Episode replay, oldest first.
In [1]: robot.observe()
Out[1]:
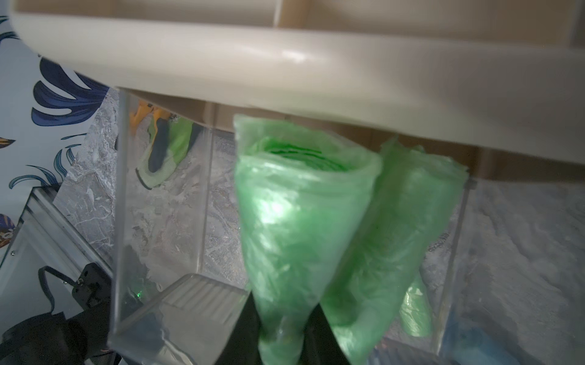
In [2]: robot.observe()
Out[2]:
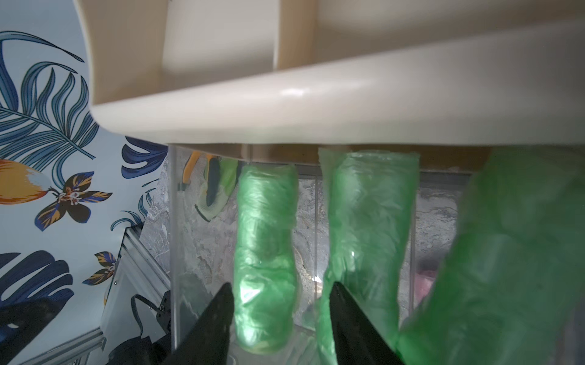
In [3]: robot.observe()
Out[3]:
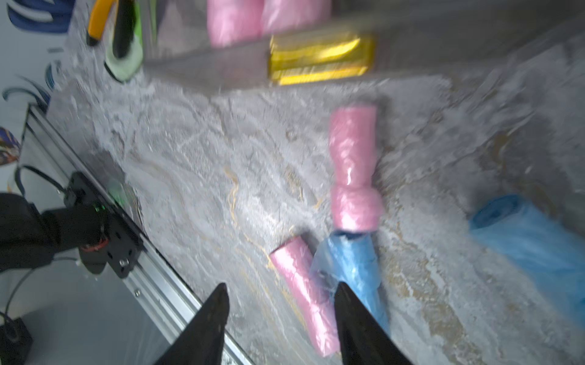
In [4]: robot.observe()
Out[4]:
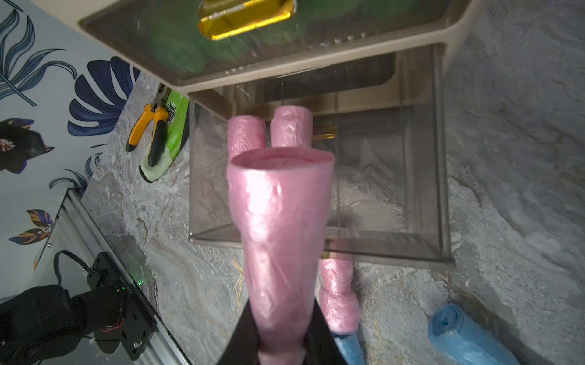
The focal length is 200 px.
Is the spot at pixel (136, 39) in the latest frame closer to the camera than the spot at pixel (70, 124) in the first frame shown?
Yes
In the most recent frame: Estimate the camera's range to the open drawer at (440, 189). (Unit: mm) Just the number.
108
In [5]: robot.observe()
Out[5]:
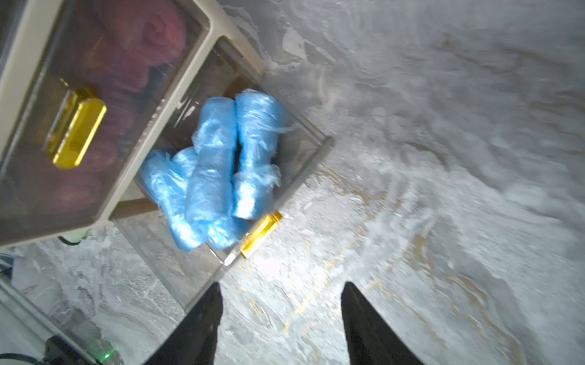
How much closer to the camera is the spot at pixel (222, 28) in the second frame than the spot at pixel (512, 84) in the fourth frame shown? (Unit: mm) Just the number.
148
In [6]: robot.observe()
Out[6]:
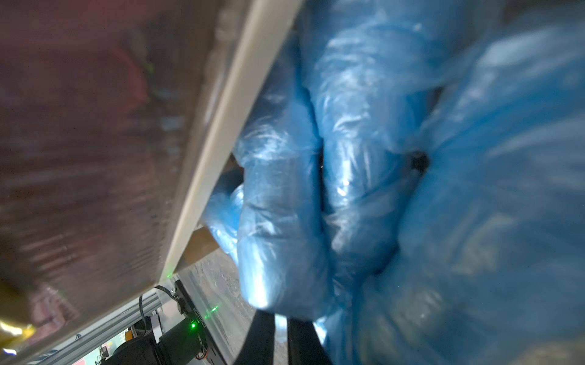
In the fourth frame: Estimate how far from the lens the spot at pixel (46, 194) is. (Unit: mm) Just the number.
466
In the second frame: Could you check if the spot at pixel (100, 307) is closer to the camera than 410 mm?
No
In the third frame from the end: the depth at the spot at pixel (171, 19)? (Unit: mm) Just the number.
113
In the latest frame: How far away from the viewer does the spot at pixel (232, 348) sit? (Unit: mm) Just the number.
325
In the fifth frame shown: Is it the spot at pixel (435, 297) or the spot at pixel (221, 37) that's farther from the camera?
spot at pixel (435, 297)
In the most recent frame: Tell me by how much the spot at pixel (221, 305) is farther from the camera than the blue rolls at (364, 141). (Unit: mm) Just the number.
256
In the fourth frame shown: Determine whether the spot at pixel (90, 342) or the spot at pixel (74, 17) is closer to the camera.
spot at pixel (74, 17)
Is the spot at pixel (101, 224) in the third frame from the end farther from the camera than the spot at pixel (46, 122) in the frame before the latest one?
Yes
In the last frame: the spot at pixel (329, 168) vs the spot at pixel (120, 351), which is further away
spot at pixel (120, 351)
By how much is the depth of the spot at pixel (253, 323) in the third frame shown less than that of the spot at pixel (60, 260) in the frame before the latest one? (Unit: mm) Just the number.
82
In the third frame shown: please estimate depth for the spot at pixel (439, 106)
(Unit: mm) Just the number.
183
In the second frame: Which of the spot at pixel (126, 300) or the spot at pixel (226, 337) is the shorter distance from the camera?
spot at pixel (226, 337)
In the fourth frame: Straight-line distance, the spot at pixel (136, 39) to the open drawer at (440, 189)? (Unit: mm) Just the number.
199
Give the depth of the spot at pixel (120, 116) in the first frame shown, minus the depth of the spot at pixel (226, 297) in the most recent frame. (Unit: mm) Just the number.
77
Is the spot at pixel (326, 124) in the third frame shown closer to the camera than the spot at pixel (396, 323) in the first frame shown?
Yes
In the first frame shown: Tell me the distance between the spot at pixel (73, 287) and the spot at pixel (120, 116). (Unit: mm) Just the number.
301
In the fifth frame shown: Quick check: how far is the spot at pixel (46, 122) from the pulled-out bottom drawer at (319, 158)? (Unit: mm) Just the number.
187
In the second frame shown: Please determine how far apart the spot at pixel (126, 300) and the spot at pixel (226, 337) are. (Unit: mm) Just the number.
587
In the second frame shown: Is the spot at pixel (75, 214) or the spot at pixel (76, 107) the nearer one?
spot at pixel (76, 107)
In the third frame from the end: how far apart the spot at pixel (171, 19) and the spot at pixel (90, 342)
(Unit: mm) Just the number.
572
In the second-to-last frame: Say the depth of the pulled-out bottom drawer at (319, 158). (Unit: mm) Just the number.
204
